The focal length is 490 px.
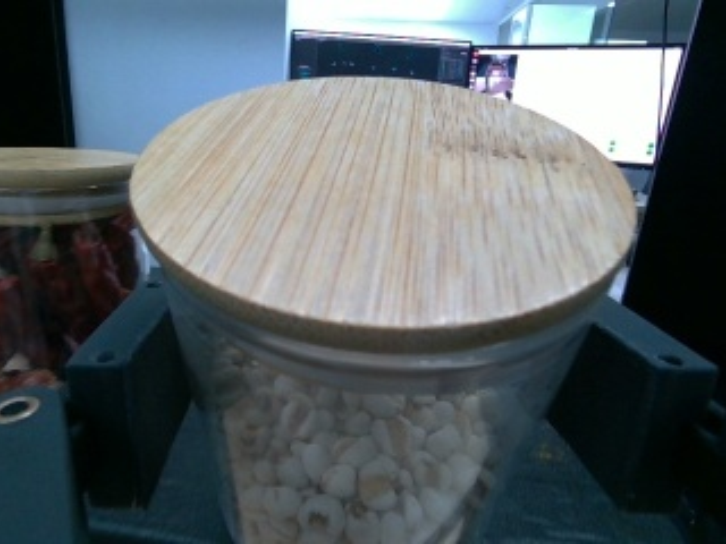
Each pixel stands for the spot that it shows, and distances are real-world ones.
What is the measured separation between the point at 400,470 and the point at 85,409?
4.4 centimetres

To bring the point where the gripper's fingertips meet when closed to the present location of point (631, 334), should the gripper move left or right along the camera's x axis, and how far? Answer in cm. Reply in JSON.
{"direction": "right", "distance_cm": 4.3}

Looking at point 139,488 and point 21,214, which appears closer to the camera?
point 139,488

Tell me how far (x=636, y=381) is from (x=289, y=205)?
56 millimetres

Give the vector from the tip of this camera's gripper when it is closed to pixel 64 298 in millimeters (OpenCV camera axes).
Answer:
(-87, -1, 26)

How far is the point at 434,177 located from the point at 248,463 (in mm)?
49

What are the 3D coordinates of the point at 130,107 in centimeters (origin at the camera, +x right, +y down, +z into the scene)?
(-83.2, -58.9, 169.2)

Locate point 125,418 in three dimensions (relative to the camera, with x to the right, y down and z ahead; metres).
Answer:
(-0.033, 0.020, 0.066)

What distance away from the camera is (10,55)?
1.187 metres

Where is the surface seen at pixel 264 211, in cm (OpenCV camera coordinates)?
(-1.3, -0.8, 6.2)

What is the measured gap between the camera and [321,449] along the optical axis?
62 millimetres

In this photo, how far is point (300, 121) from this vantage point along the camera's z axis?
82mm

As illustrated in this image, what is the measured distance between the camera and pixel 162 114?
67.42 inches

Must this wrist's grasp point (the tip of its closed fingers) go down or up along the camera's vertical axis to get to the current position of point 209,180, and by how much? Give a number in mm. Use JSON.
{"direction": "up", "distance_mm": 22}

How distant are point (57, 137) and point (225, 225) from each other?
153.4 centimetres

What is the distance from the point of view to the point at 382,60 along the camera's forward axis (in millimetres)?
1800

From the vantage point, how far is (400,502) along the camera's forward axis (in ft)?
0.218

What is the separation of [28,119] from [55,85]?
0.389 feet

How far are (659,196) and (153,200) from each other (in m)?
1.438

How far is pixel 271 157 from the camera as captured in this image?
72mm

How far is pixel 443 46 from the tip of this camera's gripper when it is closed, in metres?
1.893

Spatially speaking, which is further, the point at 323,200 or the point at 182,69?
the point at 182,69

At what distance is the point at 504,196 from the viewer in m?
0.069

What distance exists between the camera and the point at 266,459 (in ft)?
0.219

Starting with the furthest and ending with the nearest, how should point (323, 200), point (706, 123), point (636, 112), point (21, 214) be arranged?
point (636, 112), point (706, 123), point (21, 214), point (323, 200)

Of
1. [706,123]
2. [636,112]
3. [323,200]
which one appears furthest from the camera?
[636,112]
